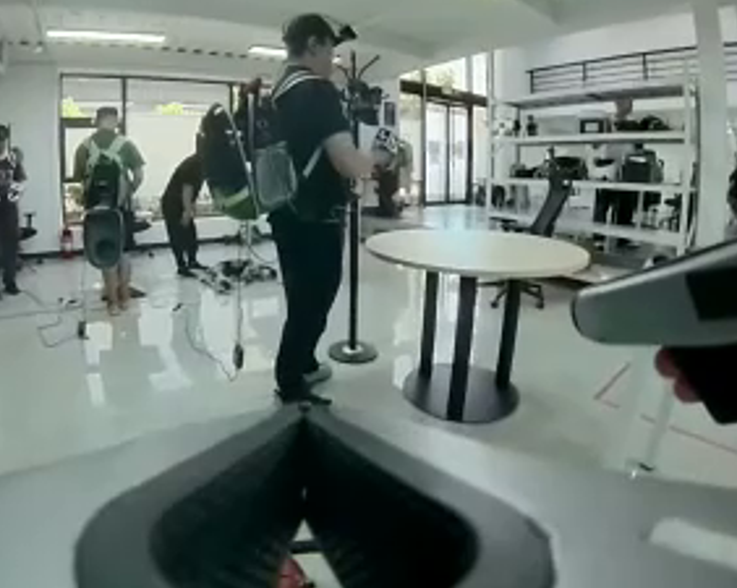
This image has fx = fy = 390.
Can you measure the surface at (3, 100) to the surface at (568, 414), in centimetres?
621

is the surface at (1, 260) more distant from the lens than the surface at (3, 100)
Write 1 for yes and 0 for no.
0

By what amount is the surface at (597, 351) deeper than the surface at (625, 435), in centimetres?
136

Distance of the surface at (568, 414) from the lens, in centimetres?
174

